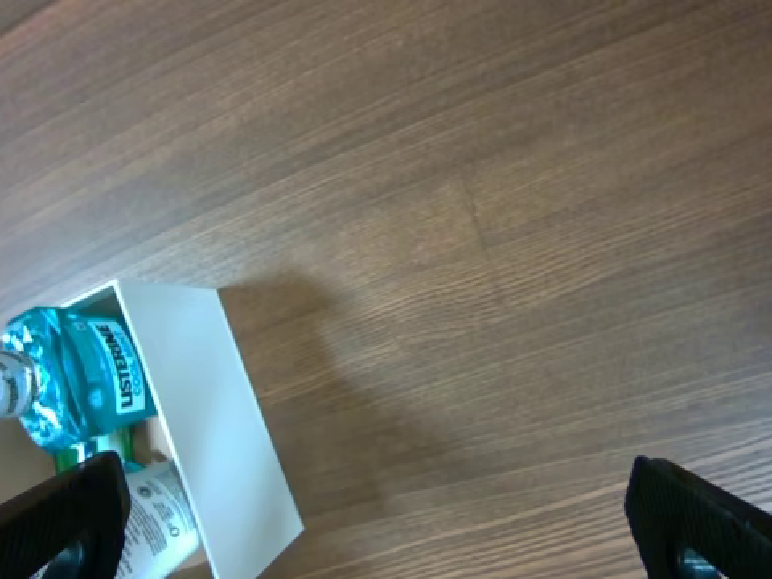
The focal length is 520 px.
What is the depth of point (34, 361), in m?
0.258
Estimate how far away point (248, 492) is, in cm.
32.0
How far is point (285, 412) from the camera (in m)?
0.371
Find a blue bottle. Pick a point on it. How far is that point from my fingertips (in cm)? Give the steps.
Where the fingertips would meet: pixel (389, 479), depth ≈ 9.5 cm
Blue bottle: pixel (61, 380), depth ≈ 26.0 cm
Forward = object depth − fingertip depth = 26.0 − 9.5 = 16.5 cm
Right of the fingertips ≈ -16.5 cm
Down from the fingertips ≈ 1.2 cm
Total distance = √(forward² + right² + down²) = √(16.5² + (-16.5)² + 1.2²) = 23.4 cm
